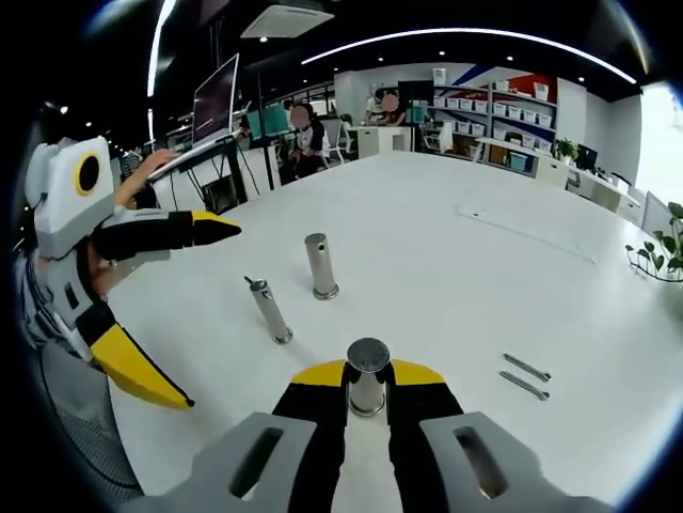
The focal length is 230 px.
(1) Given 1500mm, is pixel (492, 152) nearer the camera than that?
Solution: no
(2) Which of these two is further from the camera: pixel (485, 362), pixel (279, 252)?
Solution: pixel (279, 252)
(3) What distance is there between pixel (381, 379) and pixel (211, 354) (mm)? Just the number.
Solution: 159
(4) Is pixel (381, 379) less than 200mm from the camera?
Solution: yes
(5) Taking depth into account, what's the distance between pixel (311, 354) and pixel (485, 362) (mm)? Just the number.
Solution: 141
